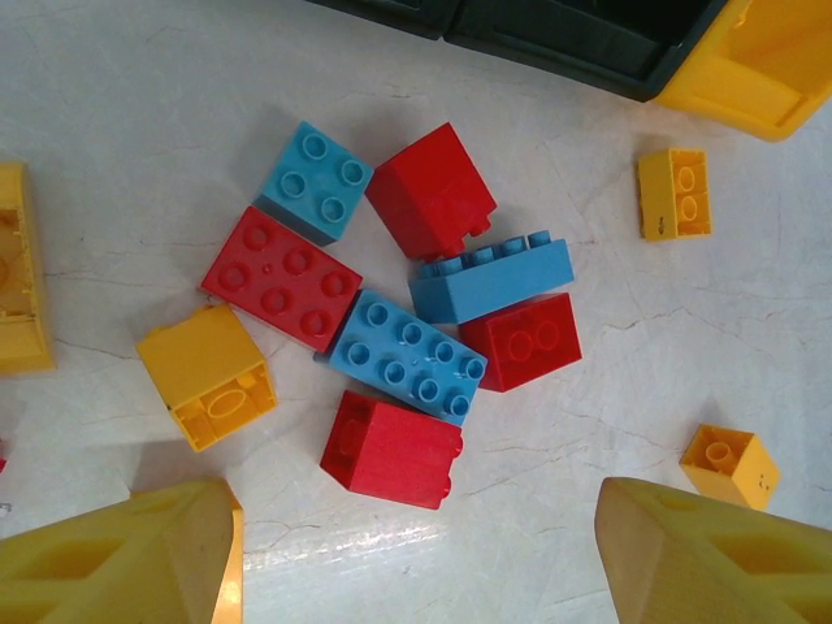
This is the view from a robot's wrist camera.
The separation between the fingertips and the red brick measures 3.5 inches.
